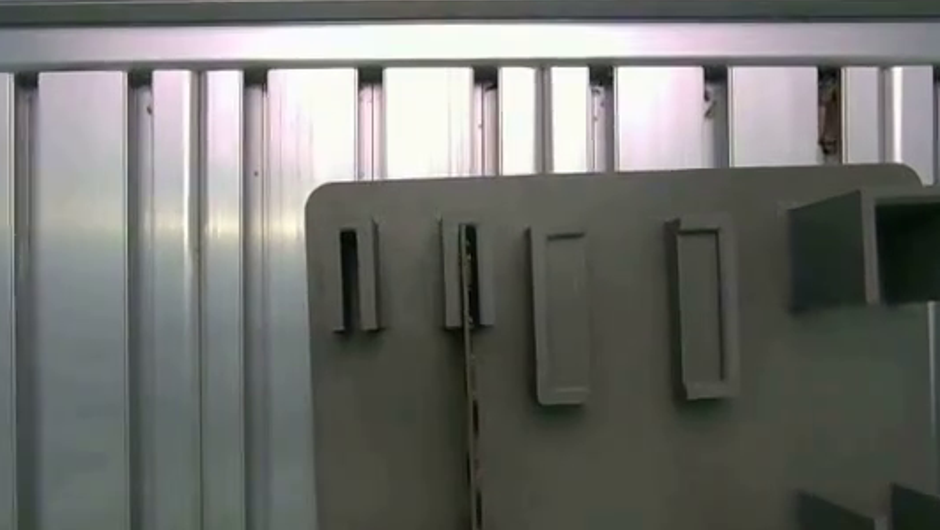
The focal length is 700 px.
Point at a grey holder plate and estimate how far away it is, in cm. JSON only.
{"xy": [666, 408], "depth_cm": 23.2}
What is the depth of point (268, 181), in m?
0.24
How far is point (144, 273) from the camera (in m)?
0.24
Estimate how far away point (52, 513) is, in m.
0.24
